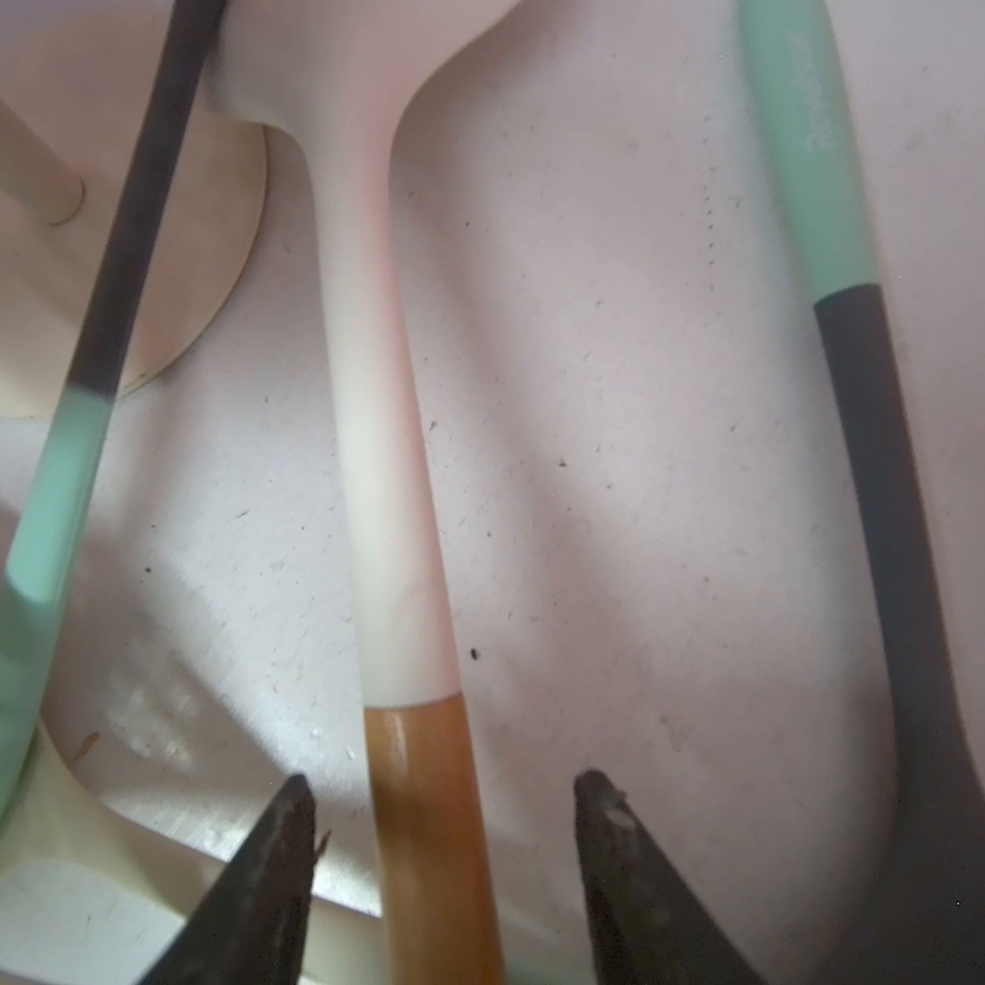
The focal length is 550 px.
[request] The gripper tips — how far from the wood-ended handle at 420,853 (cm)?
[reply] 0.9
